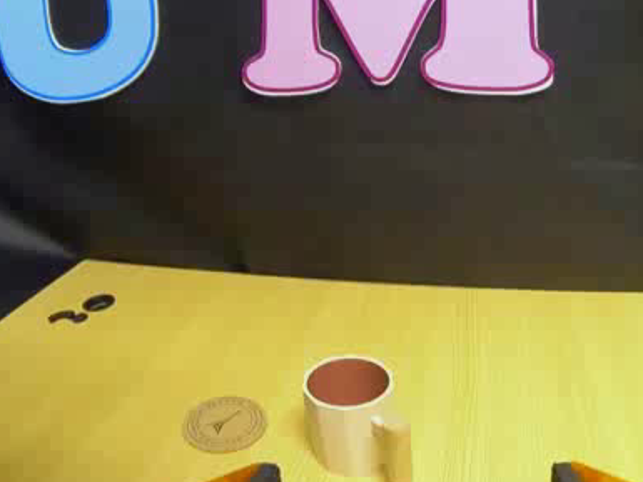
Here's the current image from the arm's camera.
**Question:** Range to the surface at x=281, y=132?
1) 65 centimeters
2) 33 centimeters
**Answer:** 1)

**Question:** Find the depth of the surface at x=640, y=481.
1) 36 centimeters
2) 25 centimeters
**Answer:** 1)

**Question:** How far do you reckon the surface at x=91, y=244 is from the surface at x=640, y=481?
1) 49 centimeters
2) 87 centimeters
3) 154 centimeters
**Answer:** 2)

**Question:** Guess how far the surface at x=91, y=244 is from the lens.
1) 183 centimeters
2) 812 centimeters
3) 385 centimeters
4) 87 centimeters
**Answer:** 4)

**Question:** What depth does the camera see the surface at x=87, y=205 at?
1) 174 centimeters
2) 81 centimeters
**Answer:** 2)

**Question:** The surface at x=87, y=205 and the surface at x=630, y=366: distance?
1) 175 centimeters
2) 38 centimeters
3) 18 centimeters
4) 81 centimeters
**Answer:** 4)

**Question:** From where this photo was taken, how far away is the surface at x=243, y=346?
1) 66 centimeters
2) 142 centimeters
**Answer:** 1)

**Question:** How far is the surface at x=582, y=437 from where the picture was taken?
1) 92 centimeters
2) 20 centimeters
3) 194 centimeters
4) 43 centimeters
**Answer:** 4)

